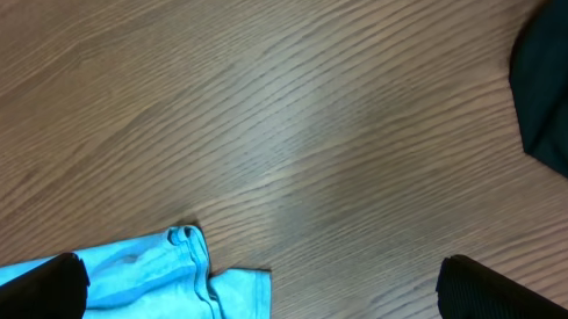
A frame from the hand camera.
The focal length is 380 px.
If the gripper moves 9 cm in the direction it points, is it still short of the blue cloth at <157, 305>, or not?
Yes

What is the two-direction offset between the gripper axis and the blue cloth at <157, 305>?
Left: 11.5 cm, down: 26.6 cm

